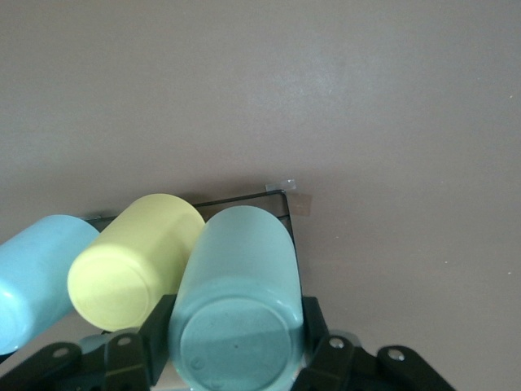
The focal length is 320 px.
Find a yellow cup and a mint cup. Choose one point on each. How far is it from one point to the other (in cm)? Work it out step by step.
Yellow cup: pixel (134, 261), depth ~ 17.9 cm
Mint cup: pixel (236, 301), depth ~ 11.9 cm
Gap across the image ~ 6.3 cm
Depth gap = 17.9 - 11.9 = 6.0 cm
Total distance = sqrt(gap across the image**2 + depth gap**2) = sqrt(6.3**2 + 6.0**2) = 8.7 cm
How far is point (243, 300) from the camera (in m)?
0.119
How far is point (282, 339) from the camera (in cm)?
12.2
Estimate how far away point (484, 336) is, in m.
0.352
